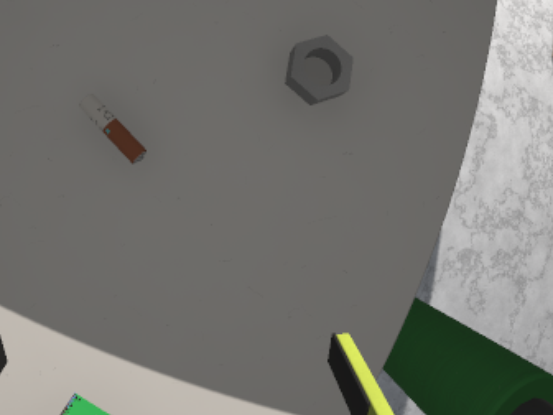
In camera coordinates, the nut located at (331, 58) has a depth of 22.3 cm.
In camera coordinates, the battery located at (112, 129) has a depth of 20.5 cm.
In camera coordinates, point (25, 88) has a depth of 20.5 cm.
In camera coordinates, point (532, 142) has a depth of 106.2 cm.
